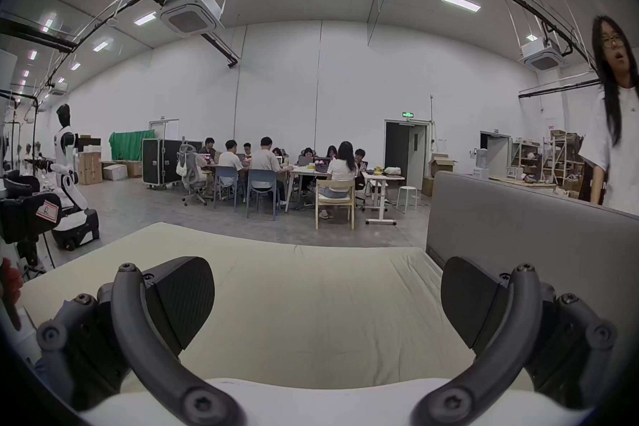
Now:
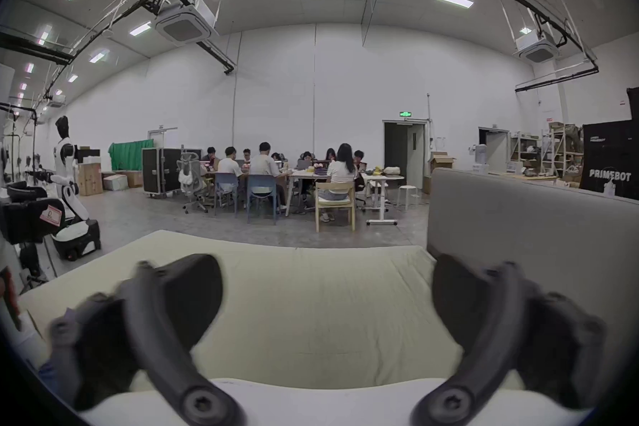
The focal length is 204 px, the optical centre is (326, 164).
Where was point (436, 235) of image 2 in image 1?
[436, 237]
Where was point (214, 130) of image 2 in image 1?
[215, 123]
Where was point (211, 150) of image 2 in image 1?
[208, 141]
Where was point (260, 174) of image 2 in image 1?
[261, 169]
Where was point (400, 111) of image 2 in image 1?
[403, 111]
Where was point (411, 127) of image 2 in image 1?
[413, 128]
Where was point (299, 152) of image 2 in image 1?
[300, 148]
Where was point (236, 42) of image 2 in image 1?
[241, 36]
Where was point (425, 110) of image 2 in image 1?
[428, 112]
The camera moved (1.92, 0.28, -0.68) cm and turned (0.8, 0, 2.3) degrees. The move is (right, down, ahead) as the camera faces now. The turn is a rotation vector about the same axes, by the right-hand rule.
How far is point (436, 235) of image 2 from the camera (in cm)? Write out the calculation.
Match in image 1: (436, 237)
Lens distortion: too large to triangulate
Estimated depth: about 100.3 cm
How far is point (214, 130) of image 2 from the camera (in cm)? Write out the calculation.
Match in image 1: (215, 123)
Lens distortion: too large to triangulate
Estimated depth: about 582.1 cm
